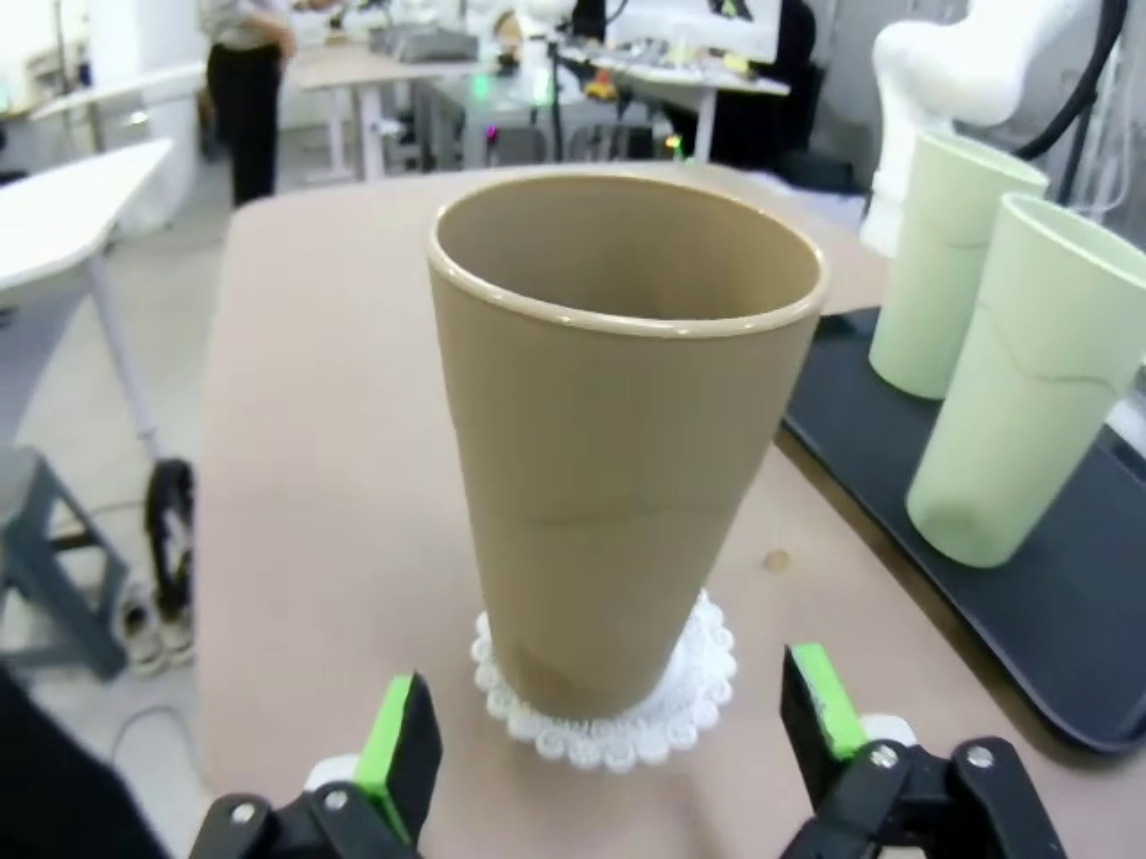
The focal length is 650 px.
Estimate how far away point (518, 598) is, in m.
0.165
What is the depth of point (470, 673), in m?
0.222
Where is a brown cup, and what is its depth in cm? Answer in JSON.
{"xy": [618, 432], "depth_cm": 11.3}
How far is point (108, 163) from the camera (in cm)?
85.0
